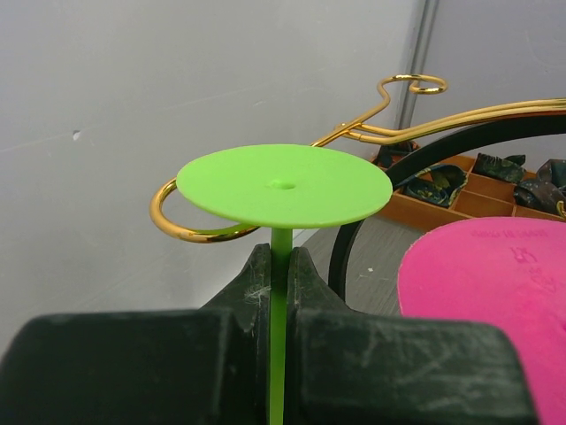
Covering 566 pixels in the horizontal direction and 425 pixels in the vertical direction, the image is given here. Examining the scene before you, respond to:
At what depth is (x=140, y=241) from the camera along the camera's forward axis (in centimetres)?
30.4

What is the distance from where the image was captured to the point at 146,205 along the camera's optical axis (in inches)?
11.70

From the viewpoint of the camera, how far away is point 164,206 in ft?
1.031

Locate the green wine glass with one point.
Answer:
(283, 185)

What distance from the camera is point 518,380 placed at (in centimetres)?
3.1

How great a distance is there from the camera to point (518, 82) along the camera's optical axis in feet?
2.138

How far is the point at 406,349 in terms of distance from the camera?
3.2 centimetres

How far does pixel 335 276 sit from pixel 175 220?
171 millimetres

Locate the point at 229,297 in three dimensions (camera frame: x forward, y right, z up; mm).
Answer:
(89, -14, -21)

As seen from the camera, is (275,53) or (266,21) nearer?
(266,21)

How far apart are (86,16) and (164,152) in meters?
0.111

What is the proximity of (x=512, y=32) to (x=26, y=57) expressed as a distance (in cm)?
75.4

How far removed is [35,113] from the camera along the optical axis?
0.208 meters

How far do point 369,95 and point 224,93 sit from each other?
1.209ft

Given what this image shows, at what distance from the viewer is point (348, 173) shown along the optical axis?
0.418 ft

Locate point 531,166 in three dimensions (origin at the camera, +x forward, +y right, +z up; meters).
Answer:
(0.692, 0.503, 0.097)

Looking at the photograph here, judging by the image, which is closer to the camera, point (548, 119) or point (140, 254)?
point (548, 119)

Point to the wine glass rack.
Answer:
(181,222)

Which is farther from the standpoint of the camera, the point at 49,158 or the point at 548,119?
the point at 49,158
